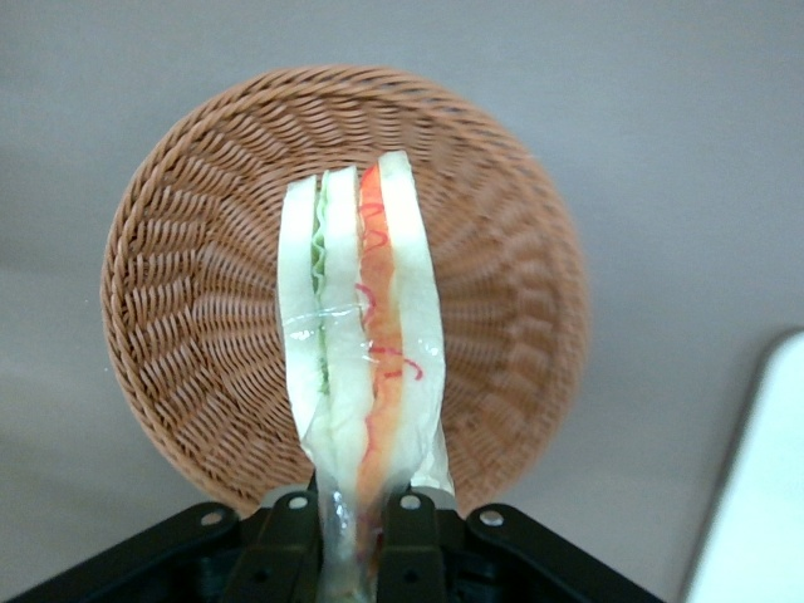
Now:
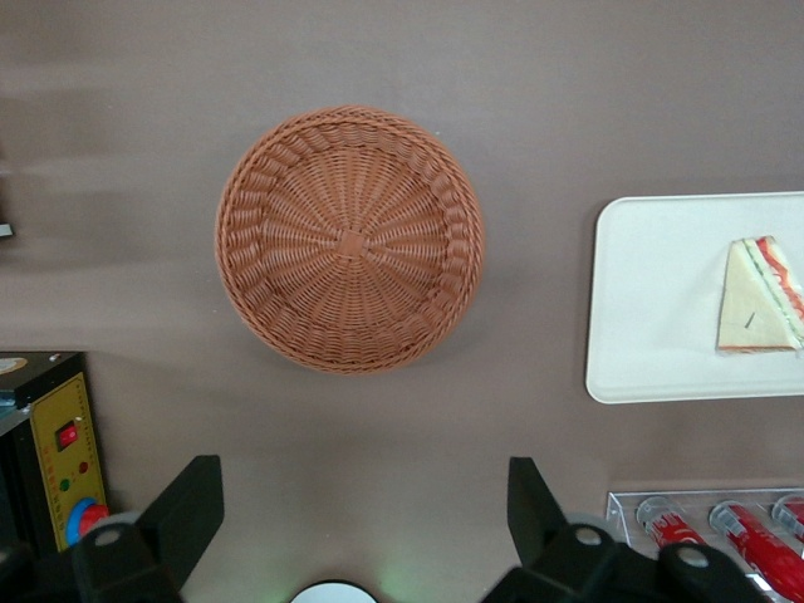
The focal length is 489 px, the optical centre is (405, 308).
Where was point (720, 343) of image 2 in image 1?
out of view
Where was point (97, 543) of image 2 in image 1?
on the gripper
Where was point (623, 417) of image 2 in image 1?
out of view
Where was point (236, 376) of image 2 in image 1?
[122, 477]
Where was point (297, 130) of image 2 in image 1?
[284, 94]
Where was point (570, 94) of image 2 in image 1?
[780, 135]
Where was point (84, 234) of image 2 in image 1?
out of view
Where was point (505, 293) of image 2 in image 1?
[585, 441]
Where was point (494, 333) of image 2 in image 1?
[551, 500]
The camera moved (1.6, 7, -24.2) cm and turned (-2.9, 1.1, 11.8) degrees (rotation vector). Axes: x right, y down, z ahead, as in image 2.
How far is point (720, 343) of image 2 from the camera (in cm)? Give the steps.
Match in image 1: out of view, so can't triangulate
Depth ~ 62.5 cm
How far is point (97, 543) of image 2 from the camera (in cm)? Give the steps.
Match in image 1: it moves with the camera, so can't triangulate
Depth ~ 10.2 cm
